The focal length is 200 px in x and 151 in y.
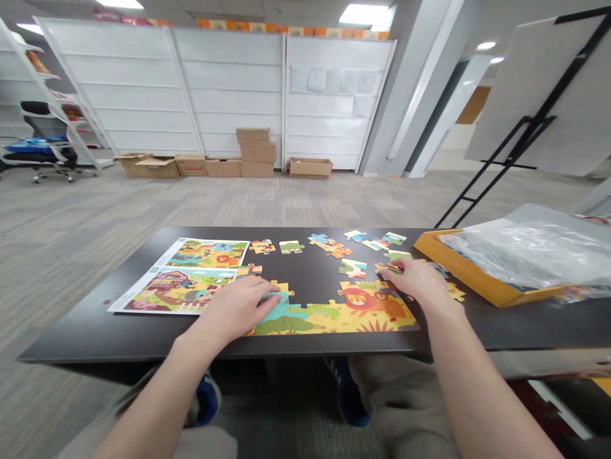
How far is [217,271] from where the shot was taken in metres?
0.396

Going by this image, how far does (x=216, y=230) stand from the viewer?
1.558 m

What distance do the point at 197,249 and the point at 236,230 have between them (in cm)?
115.5

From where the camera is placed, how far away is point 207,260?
423 millimetres

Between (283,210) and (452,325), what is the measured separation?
168.3cm

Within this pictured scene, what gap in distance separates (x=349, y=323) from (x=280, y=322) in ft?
0.361

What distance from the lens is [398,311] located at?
346 millimetres

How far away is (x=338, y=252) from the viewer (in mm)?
484

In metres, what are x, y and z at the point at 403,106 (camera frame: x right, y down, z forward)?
(1.095, -1.837, 2.363)

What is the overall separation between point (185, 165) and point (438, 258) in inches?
117.86

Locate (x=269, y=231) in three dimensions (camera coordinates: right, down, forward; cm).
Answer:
(-29.7, 2.6, 156.9)

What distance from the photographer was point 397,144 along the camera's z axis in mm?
2666

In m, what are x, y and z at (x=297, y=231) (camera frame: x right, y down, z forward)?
(-0.070, 0.022, 1.637)

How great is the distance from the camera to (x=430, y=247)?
19.56 inches

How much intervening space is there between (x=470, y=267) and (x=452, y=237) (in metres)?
0.120

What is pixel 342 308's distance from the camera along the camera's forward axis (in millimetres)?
338

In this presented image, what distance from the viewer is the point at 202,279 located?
0.371m

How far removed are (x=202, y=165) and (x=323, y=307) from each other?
2912mm
